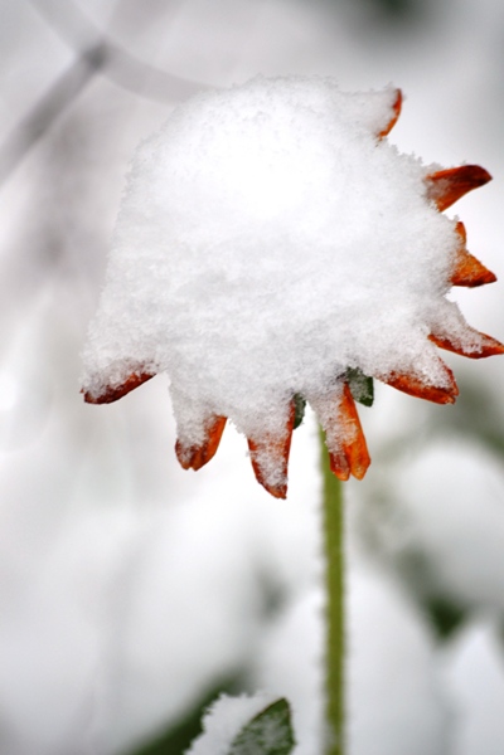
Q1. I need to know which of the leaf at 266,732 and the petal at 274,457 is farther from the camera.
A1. The more distant is the leaf.

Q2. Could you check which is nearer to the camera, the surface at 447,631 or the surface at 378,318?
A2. That would be the surface at 378,318.

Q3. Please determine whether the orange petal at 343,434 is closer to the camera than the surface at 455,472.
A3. Yes.

